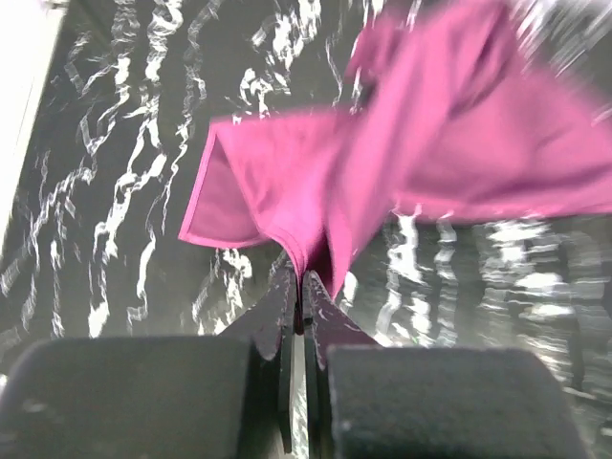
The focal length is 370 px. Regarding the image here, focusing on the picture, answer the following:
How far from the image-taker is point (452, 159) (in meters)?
0.354

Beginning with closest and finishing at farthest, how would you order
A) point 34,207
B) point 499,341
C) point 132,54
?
point 499,341 → point 34,207 → point 132,54

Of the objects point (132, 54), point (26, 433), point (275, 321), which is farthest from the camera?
point (132, 54)

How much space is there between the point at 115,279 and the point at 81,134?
16.3cm

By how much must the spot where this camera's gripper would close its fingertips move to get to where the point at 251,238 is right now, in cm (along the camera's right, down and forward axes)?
(-5.2, -1.4, 21.1)

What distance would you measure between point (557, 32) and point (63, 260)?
1.928ft

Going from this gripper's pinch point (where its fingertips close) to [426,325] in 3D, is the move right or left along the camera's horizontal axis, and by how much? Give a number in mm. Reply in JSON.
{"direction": "right", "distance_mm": 115}

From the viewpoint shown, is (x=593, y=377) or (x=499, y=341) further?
(x=499, y=341)

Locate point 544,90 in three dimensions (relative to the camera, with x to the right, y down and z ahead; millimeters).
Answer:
(251, -151, 390)

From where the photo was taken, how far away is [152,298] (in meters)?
0.359

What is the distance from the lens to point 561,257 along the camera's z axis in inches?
14.44

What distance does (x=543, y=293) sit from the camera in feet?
1.180

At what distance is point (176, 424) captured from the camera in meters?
0.033

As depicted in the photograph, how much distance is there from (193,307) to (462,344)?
25.8cm

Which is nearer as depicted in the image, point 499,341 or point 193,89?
point 499,341

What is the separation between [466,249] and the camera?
0.369 metres

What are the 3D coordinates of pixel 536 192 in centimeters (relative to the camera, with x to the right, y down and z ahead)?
(22.7, -4.0, 36.6)

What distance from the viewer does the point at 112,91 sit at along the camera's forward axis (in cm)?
40.4

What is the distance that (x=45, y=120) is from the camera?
1.303 ft

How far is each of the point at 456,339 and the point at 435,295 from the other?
4.6 cm

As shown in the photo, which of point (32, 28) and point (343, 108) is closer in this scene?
point (343, 108)

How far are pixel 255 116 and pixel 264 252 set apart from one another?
14.8 centimetres

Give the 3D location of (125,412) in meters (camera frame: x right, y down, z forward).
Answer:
(-0.015, 0.015, 0.030)

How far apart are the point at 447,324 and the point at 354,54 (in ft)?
0.994

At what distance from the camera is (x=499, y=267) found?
0.365m

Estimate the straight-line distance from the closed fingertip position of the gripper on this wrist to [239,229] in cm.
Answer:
22.2

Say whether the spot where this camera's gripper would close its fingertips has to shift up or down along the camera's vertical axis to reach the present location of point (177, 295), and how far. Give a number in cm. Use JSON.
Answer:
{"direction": "down", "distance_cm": 4.2}
